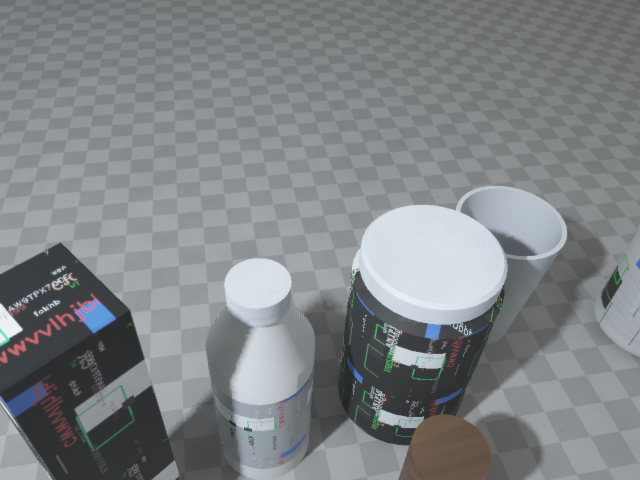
The bottle at 261,371 to the jar at 417,318, how far, in centimetres? Leave out the unit. -> 7.8
What's the range from the camera to the bottle at 261,371, in centimetres? Leave out the unit. -> 26.7
Where along the depth axis is the jar at 417,318, counting from the camera, in centimetres? Leave out the unit. -> 27.3
Who's farther from the camera here, point 390,293 or point 553,231? -> point 553,231
Estimate how far from the lens point 430,362 is. Give it in centimetres. Leave out the unit. -> 29.0
If I drew a straight line from point 430,362 to point 475,416, how long would it be, in centimetres? Leave out the unit. -> 11.2
What depth does the camera see point 475,416 at, in centimetres? Leave out the unit. -> 37.6
